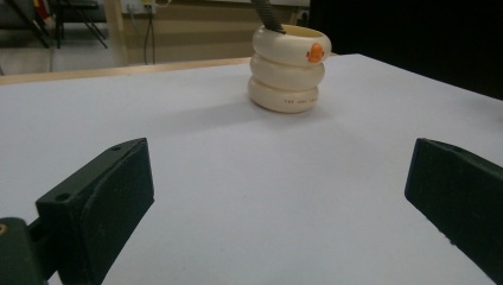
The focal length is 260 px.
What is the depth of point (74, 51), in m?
2.645
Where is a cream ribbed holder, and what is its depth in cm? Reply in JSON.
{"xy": [290, 70], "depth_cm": 31.9}
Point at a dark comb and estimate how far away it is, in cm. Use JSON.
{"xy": [267, 14], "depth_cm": 30.3}
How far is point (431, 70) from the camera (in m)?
1.151
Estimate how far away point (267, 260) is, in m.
0.173
